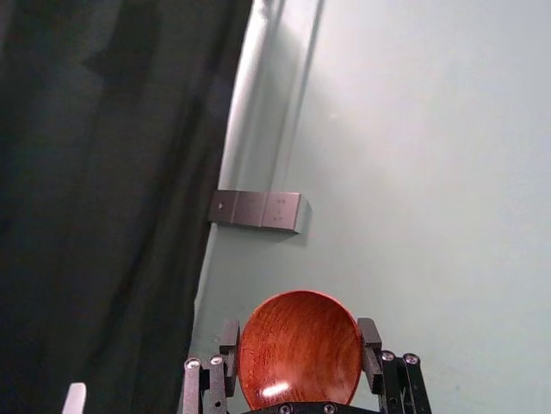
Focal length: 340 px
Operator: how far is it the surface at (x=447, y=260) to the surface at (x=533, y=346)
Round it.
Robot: 18 cm.
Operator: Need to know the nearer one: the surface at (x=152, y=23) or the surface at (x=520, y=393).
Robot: The surface at (x=520, y=393).
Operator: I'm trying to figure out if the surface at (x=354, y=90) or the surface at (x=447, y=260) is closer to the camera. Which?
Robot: The surface at (x=447, y=260).
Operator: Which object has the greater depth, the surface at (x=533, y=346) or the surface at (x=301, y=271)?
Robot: The surface at (x=301, y=271).
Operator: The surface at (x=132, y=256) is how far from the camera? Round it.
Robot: 78 cm.
